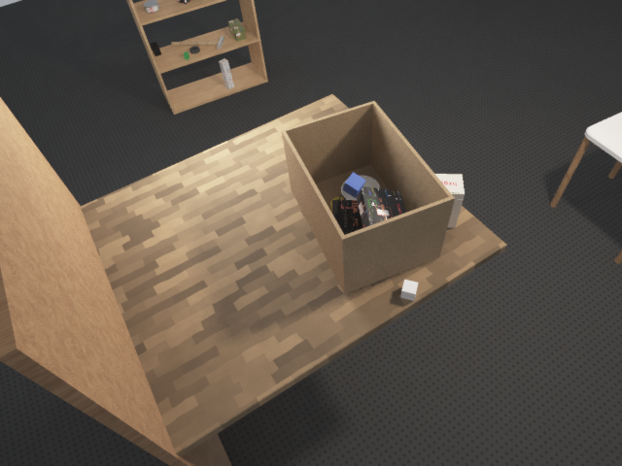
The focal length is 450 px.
How far apart are the block at (409, 289) and the cube at (354, 184) in real space, point to point?

Estimated: 27.5 centimeters.

How much more depth does the surface at (453, 326) have than the surface at (306, 239)?

The surface at (453, 326) sits 66.4 centimeters further back.

please estimate depth for the block at (409, 289)

The block at (409, 289) sits about 103.7 centimeters away.

The surface at (278, 159) — depth?

The surface at (278, 159) sits about 138.9 centimeters away.

How far is the surface at (587, 265) from where the picture was taken?

Roughly 198.0 centimeters from the viewpoint.

